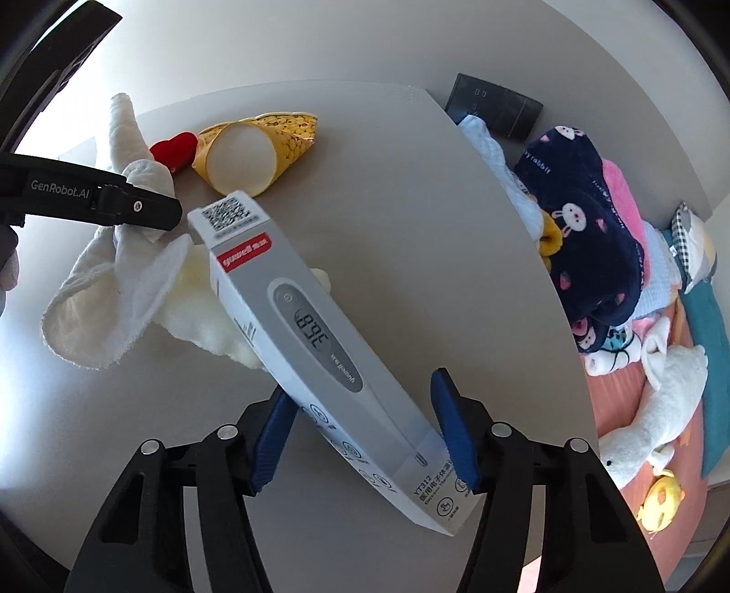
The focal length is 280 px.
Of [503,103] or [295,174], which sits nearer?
[295,174]

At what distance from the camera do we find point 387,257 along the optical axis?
16.1 centimetres

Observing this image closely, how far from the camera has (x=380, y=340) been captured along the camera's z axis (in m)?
0.140

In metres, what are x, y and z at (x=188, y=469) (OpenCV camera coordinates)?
(-0.052, 0.048, 0.060)

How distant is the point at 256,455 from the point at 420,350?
0.097 metres

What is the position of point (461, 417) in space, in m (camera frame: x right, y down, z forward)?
(0.032, 0.036, 0.083)

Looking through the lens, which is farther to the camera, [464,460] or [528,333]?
[528,333]

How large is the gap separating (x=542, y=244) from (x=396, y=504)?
0.314 meters

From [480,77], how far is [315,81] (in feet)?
0.762

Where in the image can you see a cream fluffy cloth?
(205, 319)

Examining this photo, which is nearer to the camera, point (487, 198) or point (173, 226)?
point (173, 226)

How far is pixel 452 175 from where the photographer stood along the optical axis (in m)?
0.205

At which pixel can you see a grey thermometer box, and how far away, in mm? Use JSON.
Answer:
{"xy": [315, 347], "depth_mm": 93}

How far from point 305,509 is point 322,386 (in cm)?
6.9

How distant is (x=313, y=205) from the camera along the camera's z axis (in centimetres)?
17.0

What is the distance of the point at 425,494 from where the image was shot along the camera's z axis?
0.087 metres

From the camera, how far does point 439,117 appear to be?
0.253 metres

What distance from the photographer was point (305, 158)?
189 mm

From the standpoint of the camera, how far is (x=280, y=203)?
0.549ft
